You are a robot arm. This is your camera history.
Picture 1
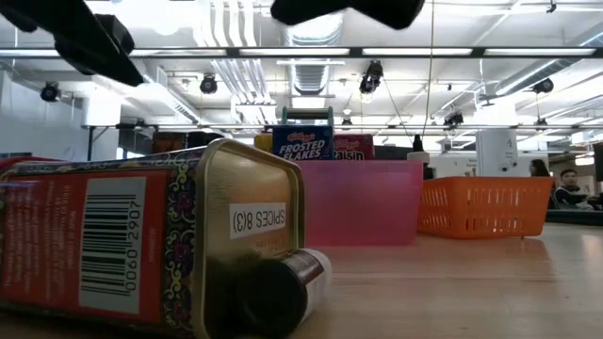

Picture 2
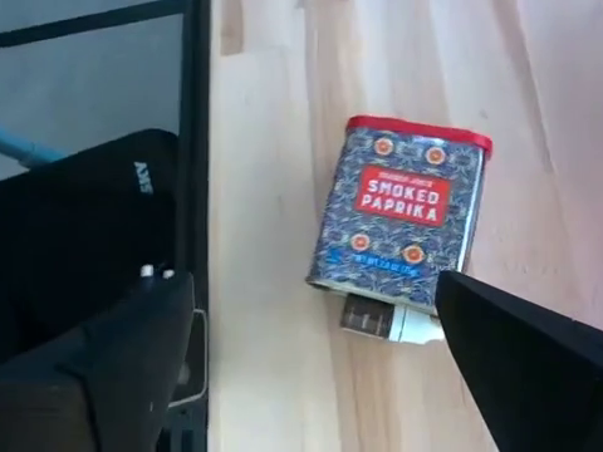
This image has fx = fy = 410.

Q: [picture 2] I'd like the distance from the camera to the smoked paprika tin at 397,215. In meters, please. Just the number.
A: 0.176
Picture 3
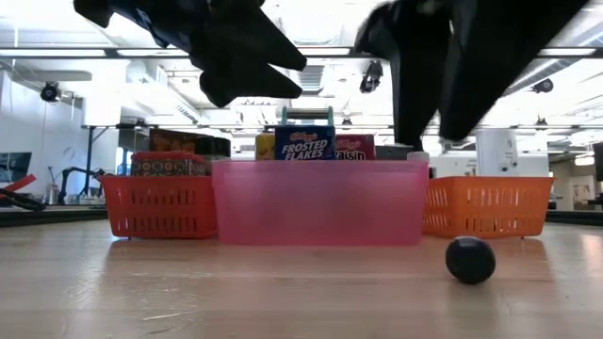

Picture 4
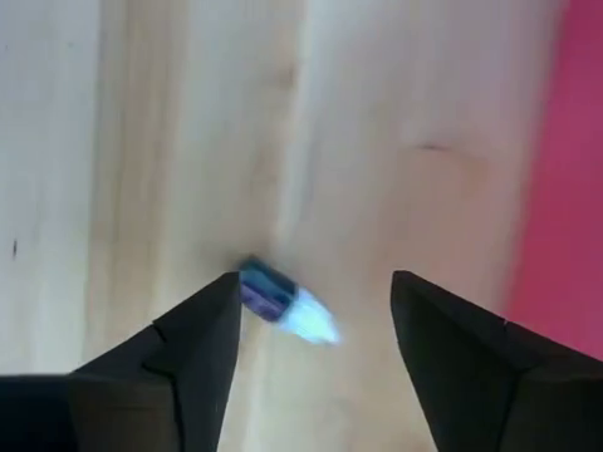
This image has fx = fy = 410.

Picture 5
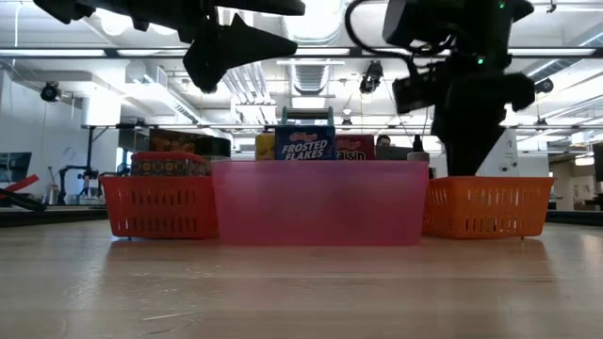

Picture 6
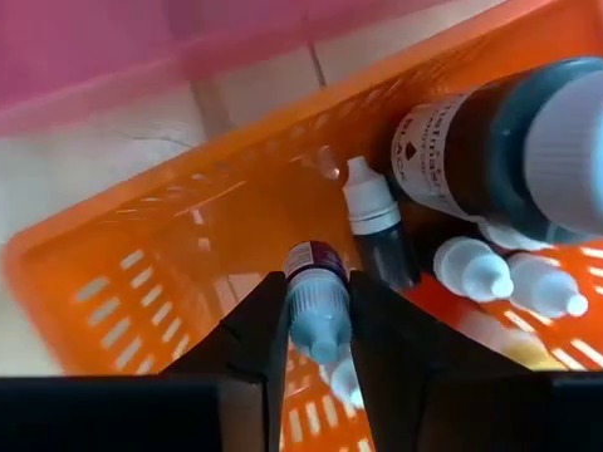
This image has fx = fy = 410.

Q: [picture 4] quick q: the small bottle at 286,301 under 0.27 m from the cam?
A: Yes.
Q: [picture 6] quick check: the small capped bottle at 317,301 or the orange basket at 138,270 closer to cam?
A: small capped bottle
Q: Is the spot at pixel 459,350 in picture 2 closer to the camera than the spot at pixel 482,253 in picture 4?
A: Yes.
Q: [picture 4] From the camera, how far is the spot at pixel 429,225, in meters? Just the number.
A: 0.177
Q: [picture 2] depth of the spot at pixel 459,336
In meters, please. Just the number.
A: 0.098
